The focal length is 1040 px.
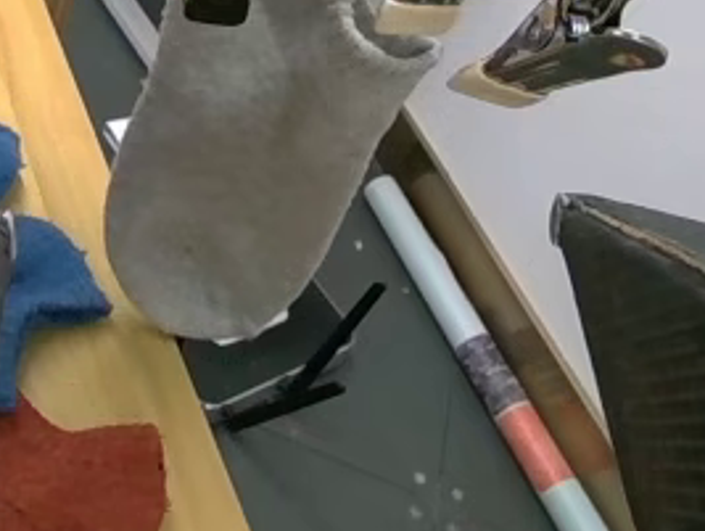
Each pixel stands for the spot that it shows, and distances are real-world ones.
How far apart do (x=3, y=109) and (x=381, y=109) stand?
0.743 feet

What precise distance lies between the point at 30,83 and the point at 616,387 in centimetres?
39.9

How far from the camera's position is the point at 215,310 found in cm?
35.0

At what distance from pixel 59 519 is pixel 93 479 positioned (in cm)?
1.6

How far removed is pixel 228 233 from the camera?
12.70 inches

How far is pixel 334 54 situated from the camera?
0.261 metres

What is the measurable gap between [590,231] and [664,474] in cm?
2.4

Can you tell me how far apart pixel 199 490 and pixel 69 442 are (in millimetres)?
48

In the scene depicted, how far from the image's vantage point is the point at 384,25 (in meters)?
0.246

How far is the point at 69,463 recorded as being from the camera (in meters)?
0.329

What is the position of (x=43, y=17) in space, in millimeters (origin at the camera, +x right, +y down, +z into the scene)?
(-152, -122, 485)

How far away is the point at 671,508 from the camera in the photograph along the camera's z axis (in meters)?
0.091

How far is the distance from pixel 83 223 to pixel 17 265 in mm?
43

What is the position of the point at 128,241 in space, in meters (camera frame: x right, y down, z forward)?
(-0.072, -0.008, 0.330)

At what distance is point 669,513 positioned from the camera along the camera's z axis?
0.299 ft

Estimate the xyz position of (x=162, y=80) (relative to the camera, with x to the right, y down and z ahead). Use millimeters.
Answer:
(-53, -52, 284)

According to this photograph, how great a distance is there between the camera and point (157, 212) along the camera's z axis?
32.0 centimetres

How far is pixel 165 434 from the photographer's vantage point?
362 mm
